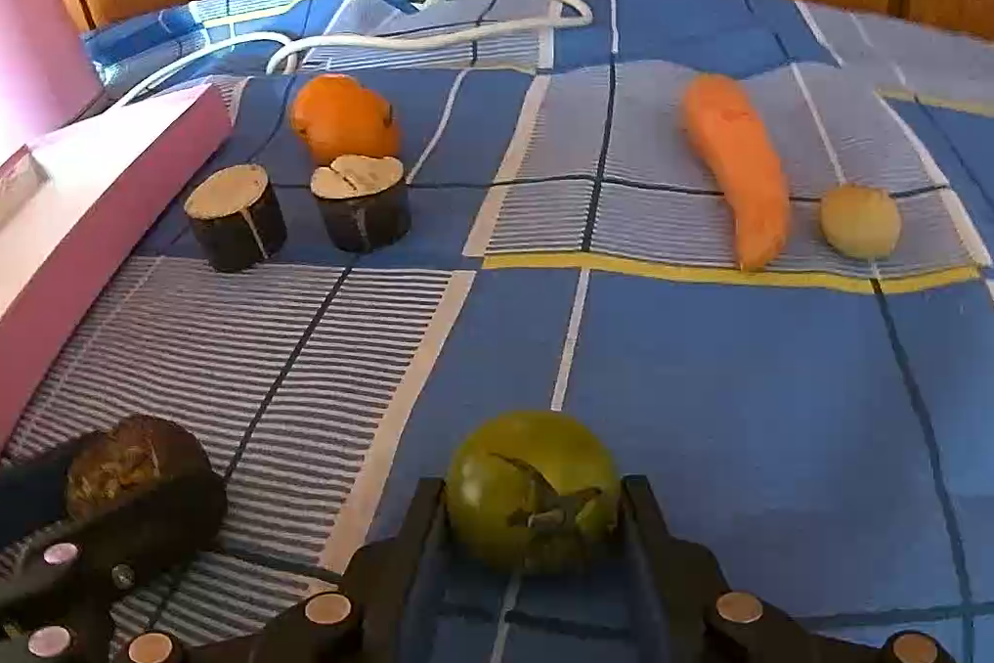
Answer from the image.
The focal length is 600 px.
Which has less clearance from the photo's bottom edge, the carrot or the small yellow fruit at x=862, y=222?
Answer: the small yellow fruit
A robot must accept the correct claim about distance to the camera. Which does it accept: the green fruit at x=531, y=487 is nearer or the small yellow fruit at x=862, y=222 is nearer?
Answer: the green fruit is nearer
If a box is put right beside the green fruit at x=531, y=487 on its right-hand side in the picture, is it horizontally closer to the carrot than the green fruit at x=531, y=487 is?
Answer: yes
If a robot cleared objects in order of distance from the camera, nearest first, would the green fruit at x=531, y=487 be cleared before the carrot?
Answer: yes
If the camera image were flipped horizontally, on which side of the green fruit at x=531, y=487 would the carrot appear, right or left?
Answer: left
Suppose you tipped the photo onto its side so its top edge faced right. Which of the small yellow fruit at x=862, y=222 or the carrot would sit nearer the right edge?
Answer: the carrot
